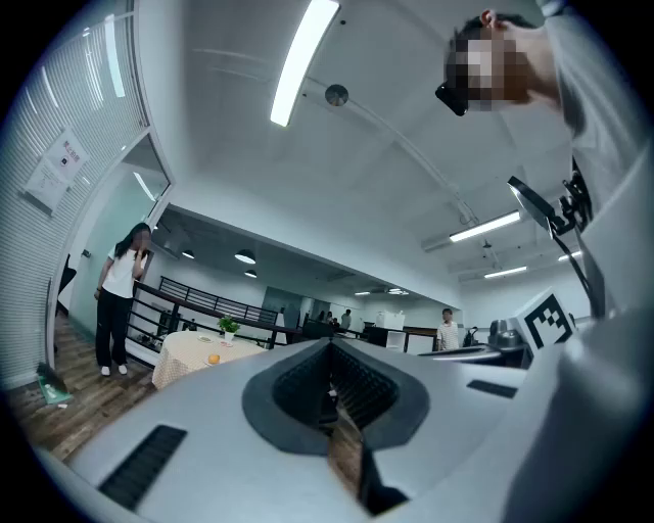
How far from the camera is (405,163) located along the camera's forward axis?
223.8 cm

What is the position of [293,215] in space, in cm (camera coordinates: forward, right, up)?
(240.6, -55.4, 77.6)

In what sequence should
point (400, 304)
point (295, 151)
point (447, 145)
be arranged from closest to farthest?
point (447, 145) < point (295, 151) < point (400, 304)

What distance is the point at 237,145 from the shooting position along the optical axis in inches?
87.34

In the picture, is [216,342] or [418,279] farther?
[418,279]

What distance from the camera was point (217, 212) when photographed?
1.861m

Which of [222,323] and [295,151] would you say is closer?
[222,323]

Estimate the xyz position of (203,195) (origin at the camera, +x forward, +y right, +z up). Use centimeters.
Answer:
(181.3, -183.9, 99.8)

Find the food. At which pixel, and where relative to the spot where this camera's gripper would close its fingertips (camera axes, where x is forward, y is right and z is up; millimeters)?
[213, 358], offset (679, -775, -585)

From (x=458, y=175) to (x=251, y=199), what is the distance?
136.93 inches

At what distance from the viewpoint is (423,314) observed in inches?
213.68

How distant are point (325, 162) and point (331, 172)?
0.736ft

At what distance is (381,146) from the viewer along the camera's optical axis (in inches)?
82.49

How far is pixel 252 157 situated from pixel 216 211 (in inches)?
50.50

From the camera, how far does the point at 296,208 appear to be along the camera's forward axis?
2.462 m

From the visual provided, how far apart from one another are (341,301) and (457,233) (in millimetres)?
5790

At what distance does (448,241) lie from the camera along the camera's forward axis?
3312 millimetres

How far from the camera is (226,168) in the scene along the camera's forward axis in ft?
6.768
